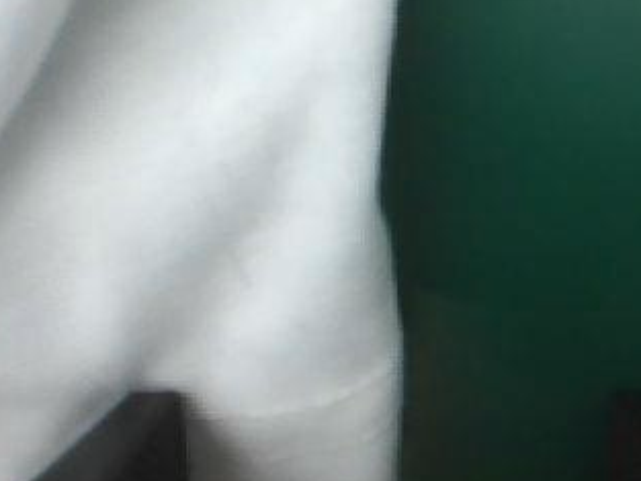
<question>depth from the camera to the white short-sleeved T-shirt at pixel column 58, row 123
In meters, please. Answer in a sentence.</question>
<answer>The camera sees the white short-sleeved T-shirt at pixel column 58, row 123 at a depth of 0.11m.</answer>
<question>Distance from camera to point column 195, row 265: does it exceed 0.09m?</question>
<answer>Yes</answer>
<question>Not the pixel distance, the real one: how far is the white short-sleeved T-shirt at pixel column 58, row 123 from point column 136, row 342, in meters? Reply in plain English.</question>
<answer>Straight-line distance, the white short-sleeved T-shirt at pixel column 58, row 123 to point column 136, row 342: 0.03m.</answer>
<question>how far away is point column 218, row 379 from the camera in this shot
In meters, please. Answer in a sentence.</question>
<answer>In camera coordinates, point column 218, row 379 has a depth of 0.12m.</answer>
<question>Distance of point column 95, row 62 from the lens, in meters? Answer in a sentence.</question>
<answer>Looking through the camera, point column 95, row 62 is about 0.11m away.</answer>
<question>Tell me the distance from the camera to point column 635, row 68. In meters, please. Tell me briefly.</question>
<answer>The camera is separated from point column 635, row 68 by 0.10m.</answer>
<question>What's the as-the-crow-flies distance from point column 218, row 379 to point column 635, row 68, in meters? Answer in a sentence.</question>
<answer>A straight line from point column 218, row 379 to point column 635, row 68 would be 0.06m long.</answer>
